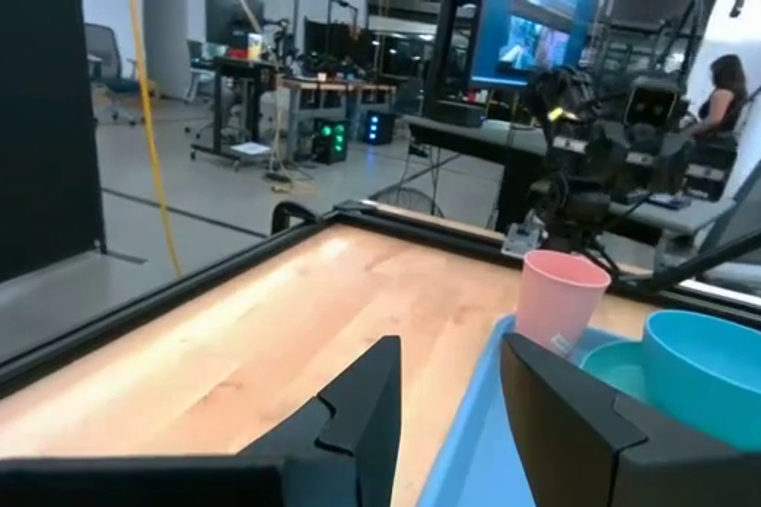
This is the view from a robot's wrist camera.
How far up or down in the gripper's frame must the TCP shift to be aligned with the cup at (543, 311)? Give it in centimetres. down by 13.9 centimetres
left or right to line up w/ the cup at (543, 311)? right
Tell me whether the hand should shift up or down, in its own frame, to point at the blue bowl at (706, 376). down
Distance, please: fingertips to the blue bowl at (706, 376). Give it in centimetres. 33.6 centimetres
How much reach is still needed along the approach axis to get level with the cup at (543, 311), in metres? 0.316 metres
